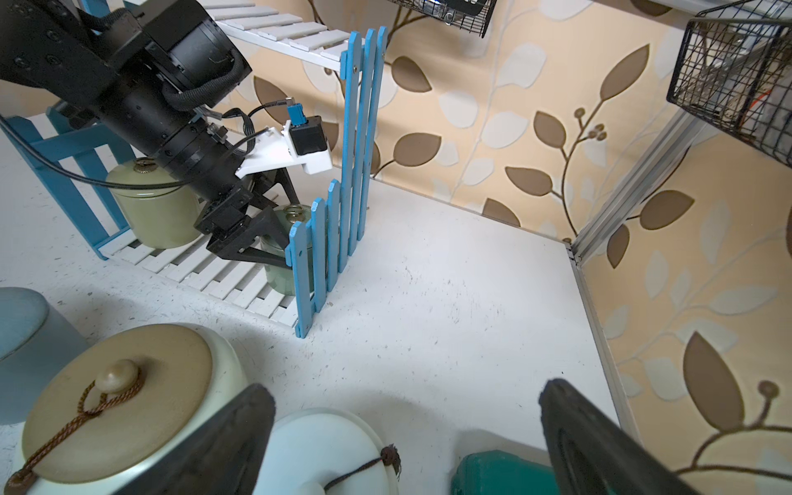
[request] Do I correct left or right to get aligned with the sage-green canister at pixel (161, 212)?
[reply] left
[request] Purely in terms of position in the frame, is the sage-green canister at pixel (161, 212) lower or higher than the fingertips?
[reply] higher
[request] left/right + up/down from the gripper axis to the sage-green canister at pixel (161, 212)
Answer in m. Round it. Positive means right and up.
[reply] -0.30, -0.04
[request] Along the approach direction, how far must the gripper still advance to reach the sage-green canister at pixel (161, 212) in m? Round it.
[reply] 0.26
